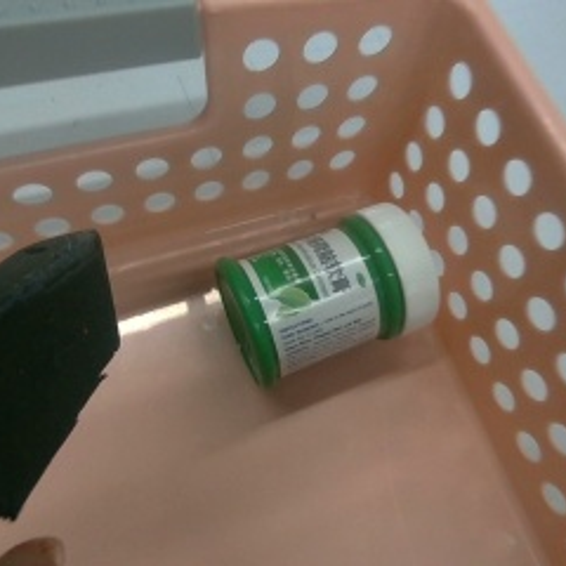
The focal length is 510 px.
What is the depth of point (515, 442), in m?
0.15
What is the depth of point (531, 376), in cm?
13.6
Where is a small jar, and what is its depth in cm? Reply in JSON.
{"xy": [336, 288], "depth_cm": 13.6}
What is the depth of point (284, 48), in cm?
12.1
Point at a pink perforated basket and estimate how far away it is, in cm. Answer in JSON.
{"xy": [461, 446], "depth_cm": 16.2}
